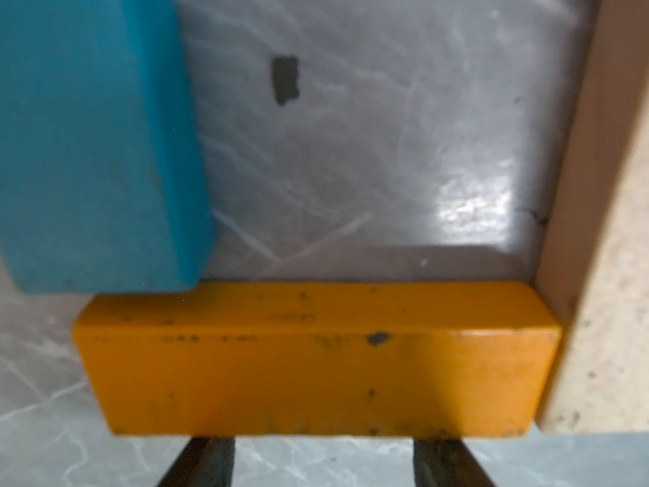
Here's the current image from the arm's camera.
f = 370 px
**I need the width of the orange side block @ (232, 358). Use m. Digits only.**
0.029

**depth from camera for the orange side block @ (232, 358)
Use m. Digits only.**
0.068

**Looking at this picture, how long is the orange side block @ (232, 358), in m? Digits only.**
0.086

